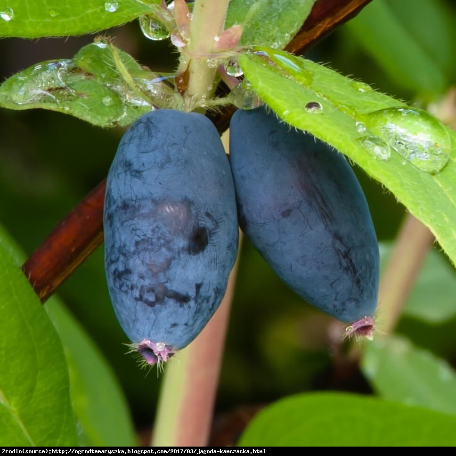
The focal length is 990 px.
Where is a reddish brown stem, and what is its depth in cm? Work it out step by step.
Position in the image: (67, 245)
Endpoints: (34, 289), (105, 179)
Apparent size = sqrt((105 - 34)^2 + (289 - 179)^2) = 131 px
Real size ≈ 1.1 cm
Depth = focal length * real size / apparent size = 990 * 1.1 / 131 = 8.3 cm
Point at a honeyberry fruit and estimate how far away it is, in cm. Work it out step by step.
Position in the image: (169, 230)
Endpoints: (162, 360), (175, 111)
Apparent size = sqrt((175 - 162)^2 + (360 - 111)^2) = 249 px
Real size ≈ 1.8 cm
Depth = focal length * real size / apparent size = 990 * 1.8 / 249 = 7.2 cm
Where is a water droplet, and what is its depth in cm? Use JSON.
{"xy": [412, 136], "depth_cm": 7.0}
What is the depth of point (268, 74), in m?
0.071
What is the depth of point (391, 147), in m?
0.069
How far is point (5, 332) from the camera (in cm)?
8.6
